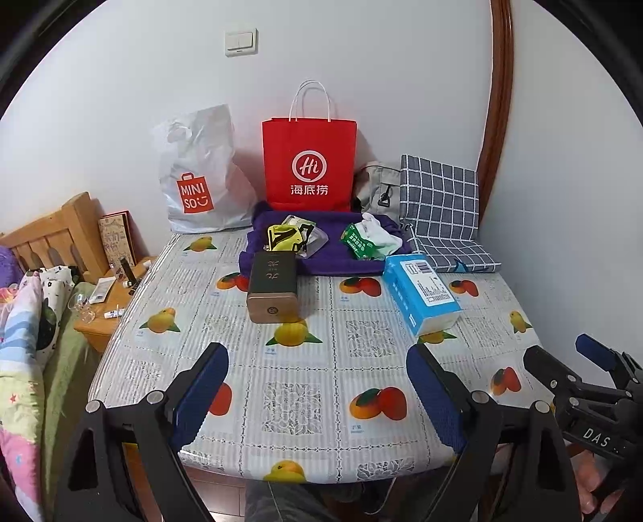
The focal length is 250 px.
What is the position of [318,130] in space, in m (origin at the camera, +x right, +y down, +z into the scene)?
(0.003, -0.352, 0.511)

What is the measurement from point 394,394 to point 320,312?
0.619 ft

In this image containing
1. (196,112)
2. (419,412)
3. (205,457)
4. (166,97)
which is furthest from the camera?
(166,97)

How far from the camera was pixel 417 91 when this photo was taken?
1.735ft

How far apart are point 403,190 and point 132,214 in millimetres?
908

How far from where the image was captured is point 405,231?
58.3 centimetres

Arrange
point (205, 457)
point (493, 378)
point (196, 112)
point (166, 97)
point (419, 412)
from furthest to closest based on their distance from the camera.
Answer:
point (166, 97) → point (196, 112) → point (493, 378) → point (419, 412) → point (205, 457)

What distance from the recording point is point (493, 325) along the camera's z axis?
0.417m

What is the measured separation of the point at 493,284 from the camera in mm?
509

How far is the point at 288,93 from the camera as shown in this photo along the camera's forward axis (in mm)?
532

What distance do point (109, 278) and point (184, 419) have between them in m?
0.982

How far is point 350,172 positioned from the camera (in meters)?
0.583

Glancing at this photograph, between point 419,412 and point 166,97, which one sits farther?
point 166,97

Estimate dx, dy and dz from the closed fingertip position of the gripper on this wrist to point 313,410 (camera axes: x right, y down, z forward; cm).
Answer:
(-0.6, 14.2, 16.8)

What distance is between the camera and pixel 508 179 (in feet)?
1.898

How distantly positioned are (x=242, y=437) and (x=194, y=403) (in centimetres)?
25.2

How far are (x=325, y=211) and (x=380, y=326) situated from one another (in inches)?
13.85

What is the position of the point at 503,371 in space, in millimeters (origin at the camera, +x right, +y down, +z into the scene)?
(337, 168, 331)

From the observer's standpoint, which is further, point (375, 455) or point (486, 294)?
point (486, 294)

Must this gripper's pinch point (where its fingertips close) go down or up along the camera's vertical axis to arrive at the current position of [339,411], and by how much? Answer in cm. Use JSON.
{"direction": "down", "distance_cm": 14.4}

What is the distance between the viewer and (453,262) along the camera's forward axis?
516 mm

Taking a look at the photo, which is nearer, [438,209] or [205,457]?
[205,457]

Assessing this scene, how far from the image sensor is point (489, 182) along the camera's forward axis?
667mm

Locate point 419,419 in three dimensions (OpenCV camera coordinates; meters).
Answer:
(0.144, 0.199, 0.287)

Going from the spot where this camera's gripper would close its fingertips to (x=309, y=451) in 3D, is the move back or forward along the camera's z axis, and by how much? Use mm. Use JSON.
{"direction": "forward", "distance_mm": 124}

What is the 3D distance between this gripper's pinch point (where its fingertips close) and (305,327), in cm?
28.0

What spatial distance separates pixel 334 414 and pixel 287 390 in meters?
0.074
